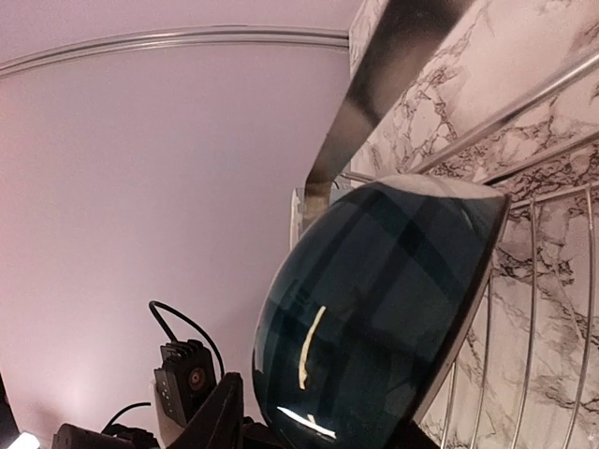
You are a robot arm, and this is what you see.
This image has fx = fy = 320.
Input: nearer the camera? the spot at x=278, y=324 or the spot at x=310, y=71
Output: The spot at x=278, y=324.
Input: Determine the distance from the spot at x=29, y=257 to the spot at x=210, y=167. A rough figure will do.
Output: Approximately 490 mm.
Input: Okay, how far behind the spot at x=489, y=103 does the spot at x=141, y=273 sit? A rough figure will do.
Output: Approximately 427 mm.
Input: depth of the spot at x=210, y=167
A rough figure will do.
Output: Approximately 591 mm.
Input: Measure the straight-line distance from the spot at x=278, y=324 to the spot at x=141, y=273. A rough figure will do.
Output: Approximately 592 mm.
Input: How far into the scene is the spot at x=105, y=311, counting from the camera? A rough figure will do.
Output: Approximately 588 mm.
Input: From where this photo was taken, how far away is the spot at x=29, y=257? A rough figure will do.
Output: Approximately 573 mm.
